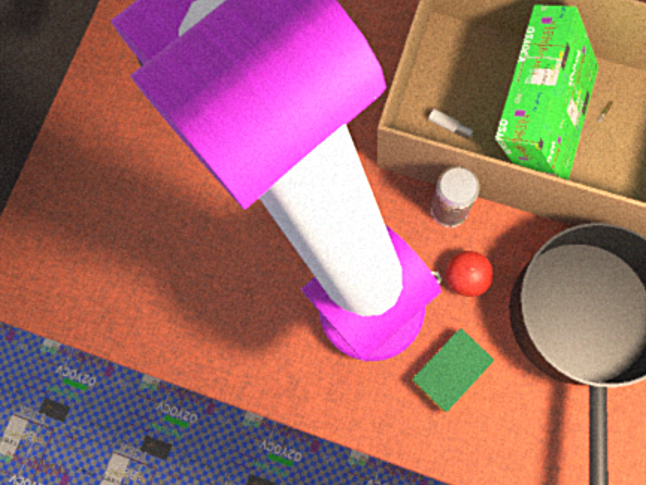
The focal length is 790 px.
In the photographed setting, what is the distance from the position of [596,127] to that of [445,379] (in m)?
0.423

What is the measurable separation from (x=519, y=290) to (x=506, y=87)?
1.057 ft

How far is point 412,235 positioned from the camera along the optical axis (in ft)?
3.633

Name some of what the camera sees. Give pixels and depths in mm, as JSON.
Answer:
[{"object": "can", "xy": [454, 196], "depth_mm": 977}, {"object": "pot", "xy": [599, 324], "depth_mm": 1063}, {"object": "battery", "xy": [451, 124], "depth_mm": 1113}, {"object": "box", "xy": [549, 93], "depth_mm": 960}]

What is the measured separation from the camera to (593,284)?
1.073 metres

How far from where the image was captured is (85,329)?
1.114 meters

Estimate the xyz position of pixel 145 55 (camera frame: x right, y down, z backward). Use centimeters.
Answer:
(-12.1, -12.7, -53.9)

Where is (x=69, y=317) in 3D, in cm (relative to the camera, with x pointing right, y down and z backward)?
(-35.0, 10.2, -111.9)

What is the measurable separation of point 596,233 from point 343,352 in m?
0.370

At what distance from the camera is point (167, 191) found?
3.752 feet

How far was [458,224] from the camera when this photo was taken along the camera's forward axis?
1092 mm

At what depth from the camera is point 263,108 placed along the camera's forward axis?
45.4cm

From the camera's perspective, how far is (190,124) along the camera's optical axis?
447 mm

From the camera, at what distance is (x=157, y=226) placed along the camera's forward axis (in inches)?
44.68
